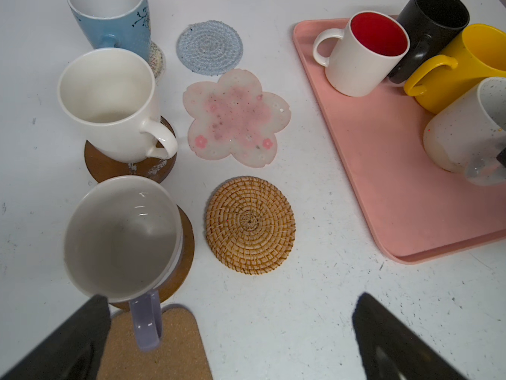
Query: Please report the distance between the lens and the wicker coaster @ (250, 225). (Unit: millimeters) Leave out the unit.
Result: 297
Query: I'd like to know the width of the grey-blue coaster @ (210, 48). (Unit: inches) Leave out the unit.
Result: 4.2
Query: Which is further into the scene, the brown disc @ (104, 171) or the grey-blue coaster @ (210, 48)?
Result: grey-blue coaster
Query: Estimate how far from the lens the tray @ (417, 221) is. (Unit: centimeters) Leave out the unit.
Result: 32.5
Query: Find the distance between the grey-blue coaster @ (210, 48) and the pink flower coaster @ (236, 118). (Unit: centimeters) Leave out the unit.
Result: 12.7
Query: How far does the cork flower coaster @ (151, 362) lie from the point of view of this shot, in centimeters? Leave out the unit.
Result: 23.5
